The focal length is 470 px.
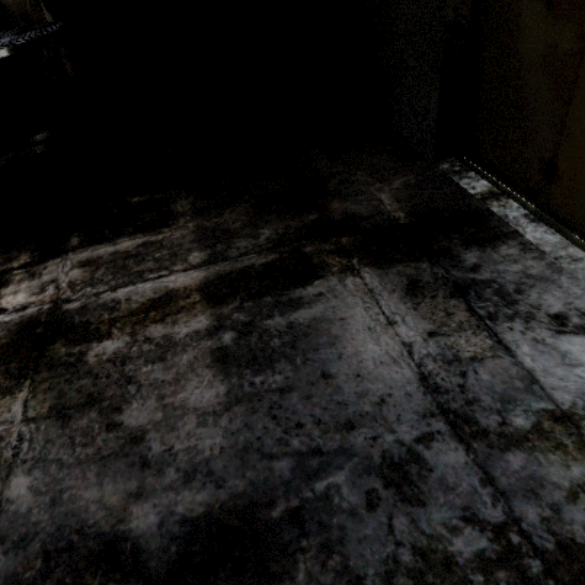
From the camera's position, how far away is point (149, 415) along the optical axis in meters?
3.00

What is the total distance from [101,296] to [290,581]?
304 centimetres

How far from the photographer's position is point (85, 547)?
2.31 metres

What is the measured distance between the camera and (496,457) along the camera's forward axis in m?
2.52

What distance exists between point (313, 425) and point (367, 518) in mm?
644

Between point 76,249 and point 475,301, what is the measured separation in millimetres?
3982

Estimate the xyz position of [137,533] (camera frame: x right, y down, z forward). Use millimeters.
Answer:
(-845, 1314, 2351)

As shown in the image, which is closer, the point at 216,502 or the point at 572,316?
the point at 216,502

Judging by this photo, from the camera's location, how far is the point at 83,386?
3.28 m

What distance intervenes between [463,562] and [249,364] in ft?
5.75

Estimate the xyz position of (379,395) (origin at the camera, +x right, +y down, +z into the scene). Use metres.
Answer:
(0.53, 0.66, 2.93)

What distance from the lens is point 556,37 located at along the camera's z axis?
378cm

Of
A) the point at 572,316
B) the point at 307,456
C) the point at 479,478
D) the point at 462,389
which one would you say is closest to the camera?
the point at 479,478

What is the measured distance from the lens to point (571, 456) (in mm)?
2484

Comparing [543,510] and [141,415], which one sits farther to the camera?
[141,415]

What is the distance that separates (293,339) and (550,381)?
1635 mm

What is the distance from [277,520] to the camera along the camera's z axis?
2.34 m

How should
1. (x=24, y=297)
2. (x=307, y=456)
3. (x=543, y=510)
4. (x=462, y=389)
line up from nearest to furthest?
(x=543, y=510), (x=307, y=456), (x=462, y=389), (x=24, y=297)

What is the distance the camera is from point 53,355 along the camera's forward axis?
3.60m

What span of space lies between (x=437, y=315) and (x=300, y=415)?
129cm

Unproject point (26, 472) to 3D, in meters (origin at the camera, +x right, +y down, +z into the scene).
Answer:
(-1.69, 1.15, 2.73)

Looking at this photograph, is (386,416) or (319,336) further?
(319,336)

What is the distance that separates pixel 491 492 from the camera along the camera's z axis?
2.37 m
